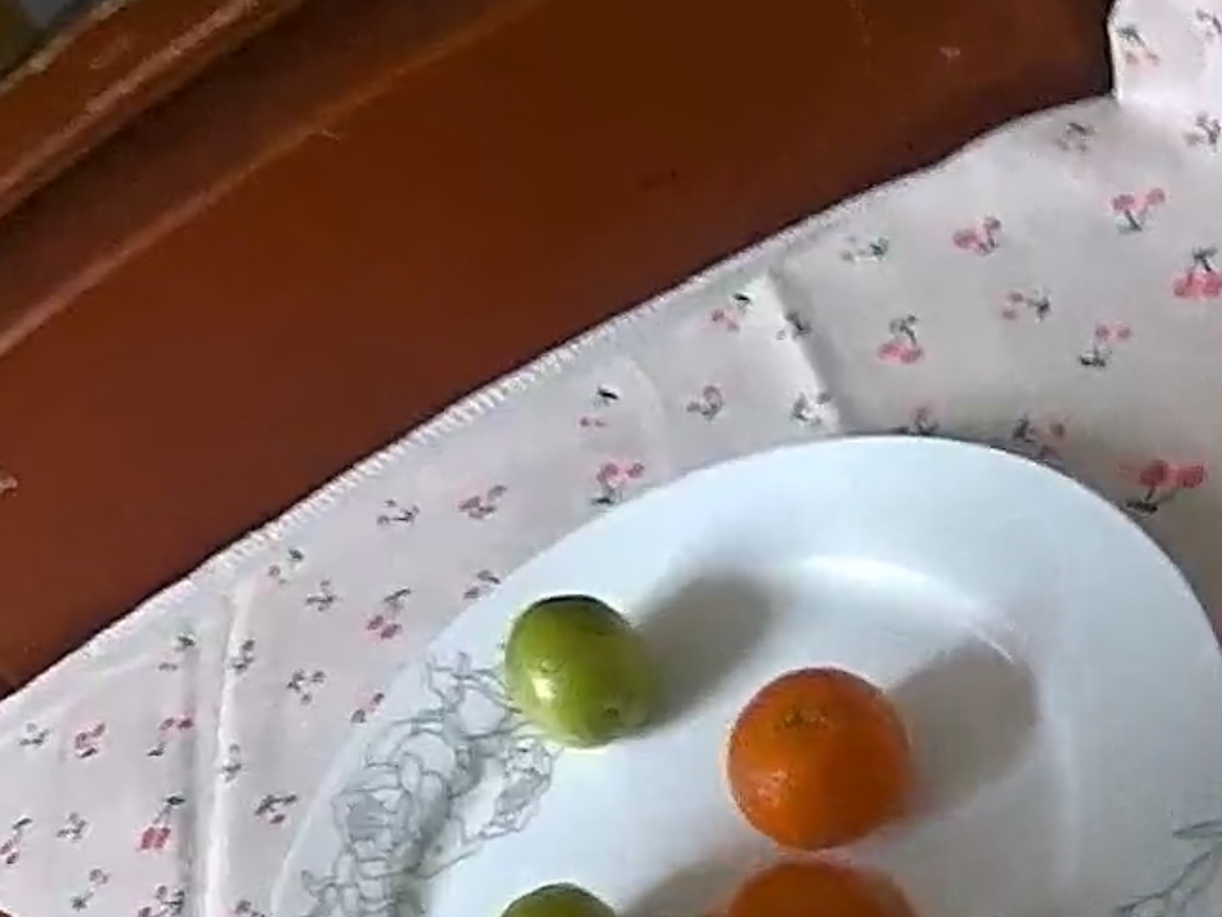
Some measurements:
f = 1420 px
- Spin the picture a full turn in its own plane. Which side of the orange at (822, 758) is the green lime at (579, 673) on then, left or right?
= left
- Interpolating halfway from the orange at (822, 758) toward the green lime, is the new point to the left or right of where you started?
= left
